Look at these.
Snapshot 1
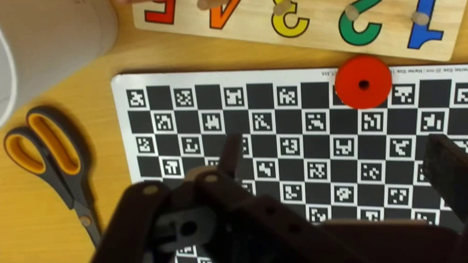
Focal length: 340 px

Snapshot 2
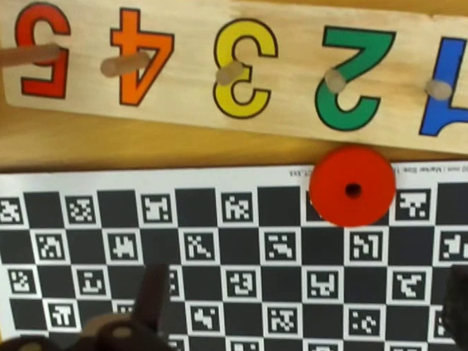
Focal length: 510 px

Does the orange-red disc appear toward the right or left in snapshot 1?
right
